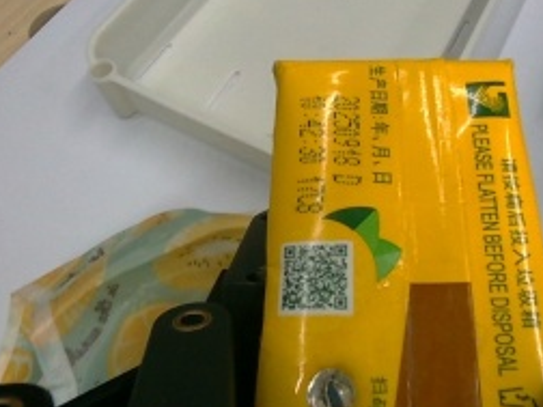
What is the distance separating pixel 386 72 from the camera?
86 mm

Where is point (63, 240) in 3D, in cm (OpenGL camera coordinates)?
(-11.6, -2.1, -28.4)

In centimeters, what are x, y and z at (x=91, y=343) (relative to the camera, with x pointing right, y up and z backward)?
(-5.9, -4.7, -16.4)

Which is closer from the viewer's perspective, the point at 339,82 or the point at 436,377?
the point at 436,377

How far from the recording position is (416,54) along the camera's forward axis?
0.310m

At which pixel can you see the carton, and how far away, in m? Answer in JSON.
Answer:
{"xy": [401, 246], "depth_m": 0.074}

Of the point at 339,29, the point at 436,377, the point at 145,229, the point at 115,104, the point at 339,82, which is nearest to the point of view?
the point at 436,377

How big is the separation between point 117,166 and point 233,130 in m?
0.086

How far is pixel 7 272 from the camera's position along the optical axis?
27.9 cm

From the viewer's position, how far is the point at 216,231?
17.9 centimetres

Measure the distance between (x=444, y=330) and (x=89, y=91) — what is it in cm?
31.4

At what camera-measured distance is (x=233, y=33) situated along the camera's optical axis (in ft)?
1.109

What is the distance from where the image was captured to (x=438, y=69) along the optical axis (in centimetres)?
8.5

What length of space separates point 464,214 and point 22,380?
0.221 metres

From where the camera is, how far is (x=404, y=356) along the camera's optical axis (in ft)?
0.222

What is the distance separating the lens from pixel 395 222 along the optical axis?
75 millimetres

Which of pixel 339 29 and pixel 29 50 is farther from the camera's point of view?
pixel 29 50

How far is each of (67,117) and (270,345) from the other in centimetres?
29.3
